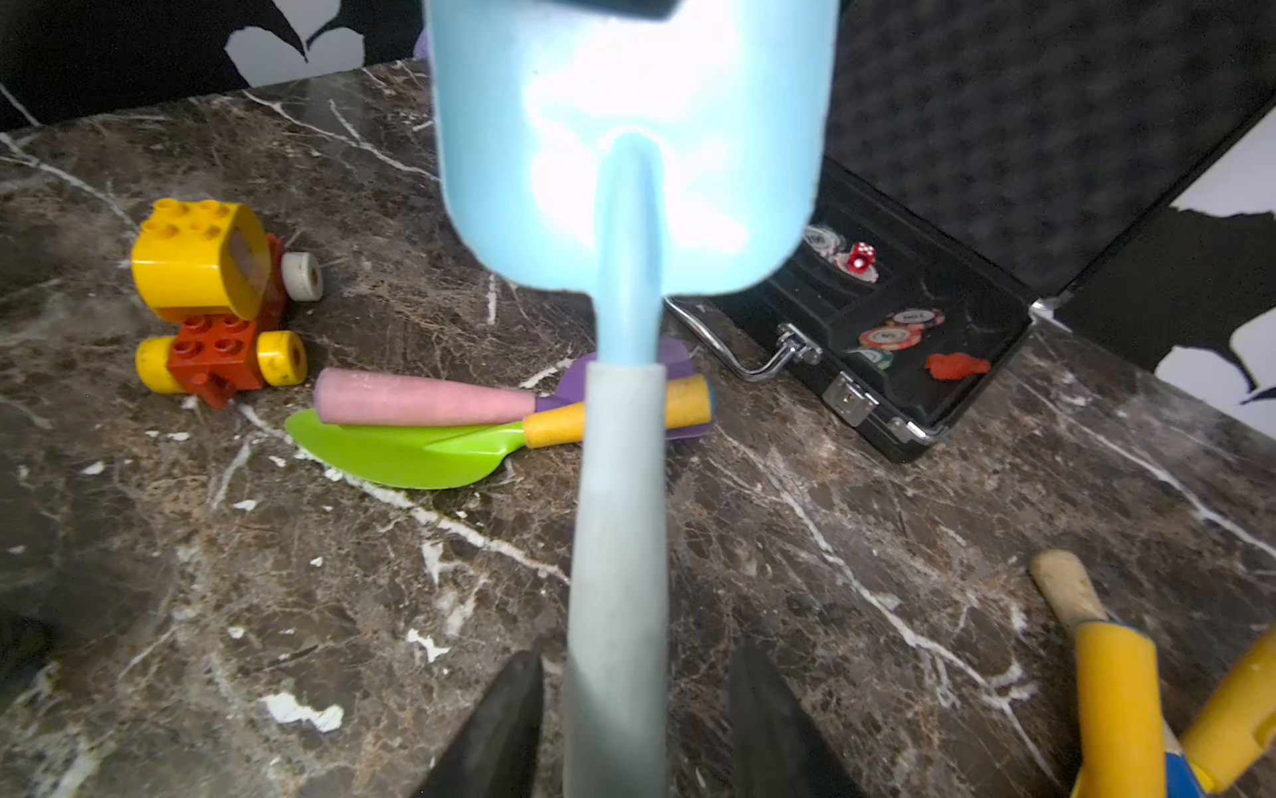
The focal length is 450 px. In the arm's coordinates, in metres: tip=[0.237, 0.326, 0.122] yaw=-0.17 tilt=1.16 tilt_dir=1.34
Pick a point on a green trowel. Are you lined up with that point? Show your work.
Green trowel: at (407, 453)
Where the gripper would land if lowered straight down: (635, 665)
Gap right in the picture ≈ -0.104 m
Gap up in the picture ≈ 0.108 m
Picture right, in the arm's axes = (cos(yaw), sin(yaw)) = (cos(-0.17), sin(-0.17)) = (0.986, -0.169)
Picture up, in the arm's axes = (-sin(yaw), cos(yaw)) = (0.169, 0.986)
Move = gap right * picture right + gap up * picture up = -0.104 * (0.986, -0.169) + 0.108 * (0.169, 0.986) = (-0.084, 0.124) m
Goal = tip + move = (0.237, 0.326) + (-0.084, 0.124) = (0.153, 0.450) m
Distance to move = sqrt((-0.084)^2 + 0.124^2) = 0.150 m
Lined up (within 0.02 m)? 0.150 >= 0.02, so no
